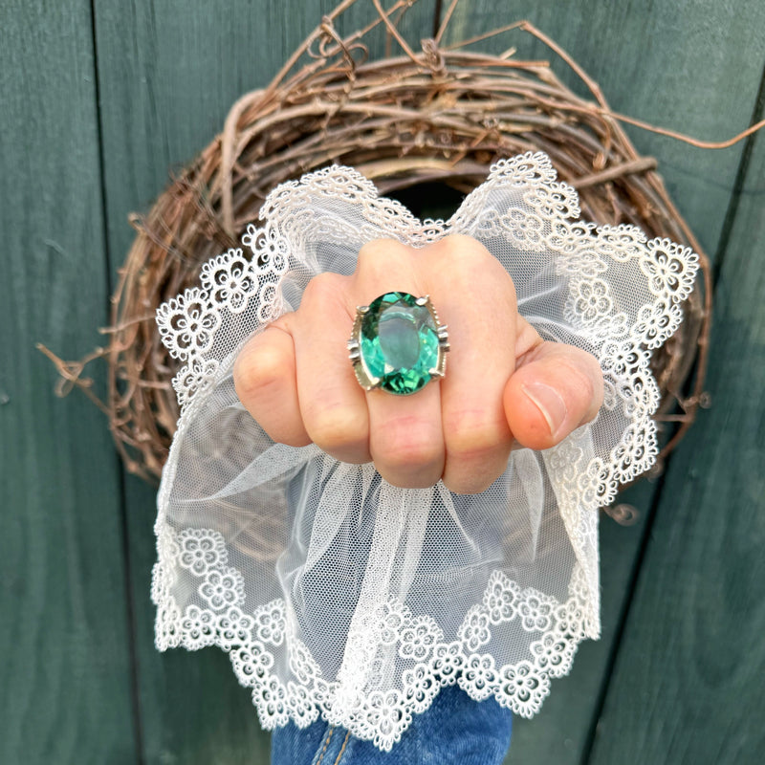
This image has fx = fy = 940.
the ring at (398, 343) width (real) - 24 mm.
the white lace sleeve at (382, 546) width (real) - 162 mm.
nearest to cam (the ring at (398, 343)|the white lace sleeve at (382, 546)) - The ring.
